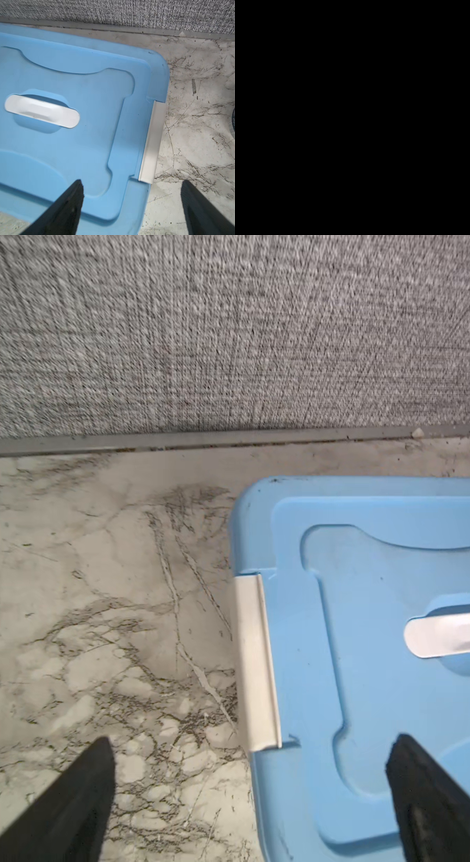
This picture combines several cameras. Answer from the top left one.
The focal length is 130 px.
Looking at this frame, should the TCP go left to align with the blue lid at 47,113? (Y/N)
Y

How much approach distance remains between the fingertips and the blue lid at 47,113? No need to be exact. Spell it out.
ten centimetres

